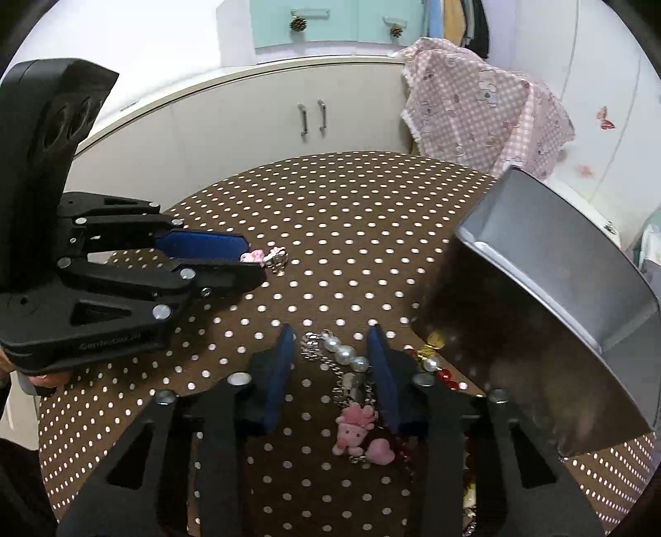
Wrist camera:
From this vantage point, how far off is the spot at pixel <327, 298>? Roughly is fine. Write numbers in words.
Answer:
One hundred forty millimetres.
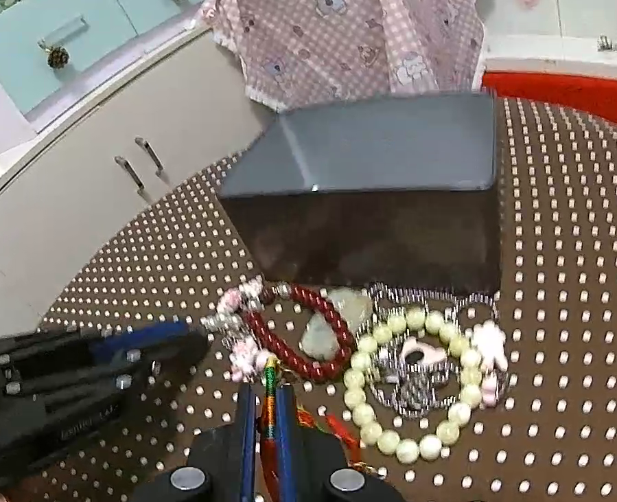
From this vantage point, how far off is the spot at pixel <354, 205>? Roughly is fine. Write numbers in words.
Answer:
One hundred ninety-one millimetres.
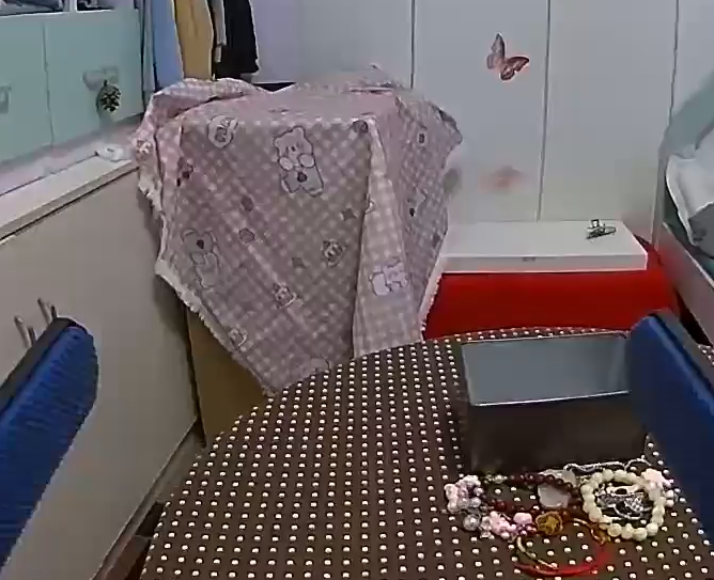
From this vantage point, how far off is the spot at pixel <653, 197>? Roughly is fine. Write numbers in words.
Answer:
One thousand eight hundred sixty-four millimetres.
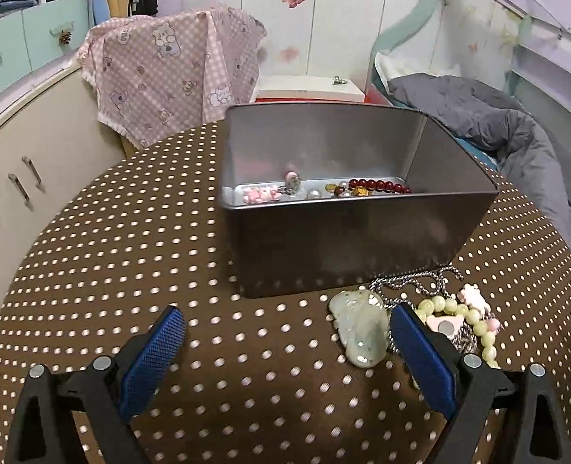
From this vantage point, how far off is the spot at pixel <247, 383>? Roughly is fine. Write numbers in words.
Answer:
One hundred ten millimetres.
